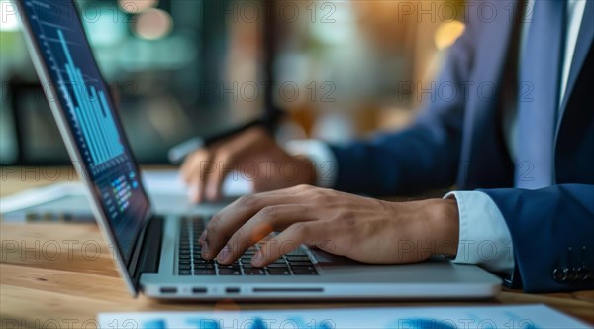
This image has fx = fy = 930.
Which of the pen at pixel (207, 141) and the white shirt cuff at pixel (483, 233) is at the greater distance from the camera? Return JSON. -> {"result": "pen"}
Estimate how far from the lens the laptop keyboard at pixel (240, 265) is. Measure in inches. Return JSON. -> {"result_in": 23.9}
